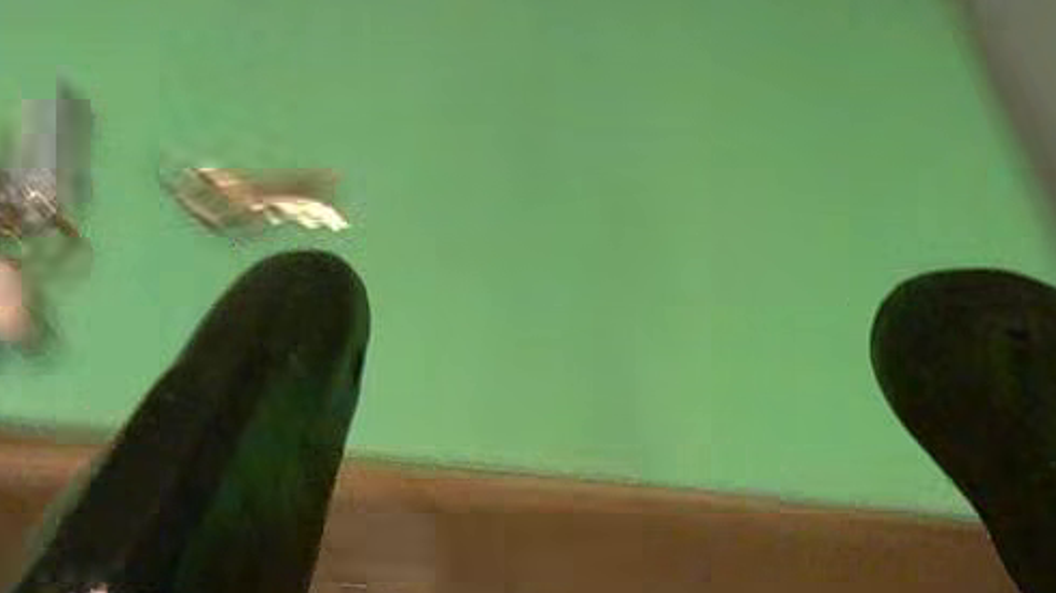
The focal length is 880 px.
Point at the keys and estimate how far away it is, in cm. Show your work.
Position in the image: (257, 195)
Opposite edges: (175, 199), (332, 199)
Apparent size = 332 - 175 = 157 px
Physical size ≈ 5.1 cm
Distance = focal length · physical size / apparent size = 880 · 5.1 / 157 = 28.6 cm
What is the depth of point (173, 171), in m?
0.307
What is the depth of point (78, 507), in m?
0.060
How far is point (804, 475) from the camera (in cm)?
25.2
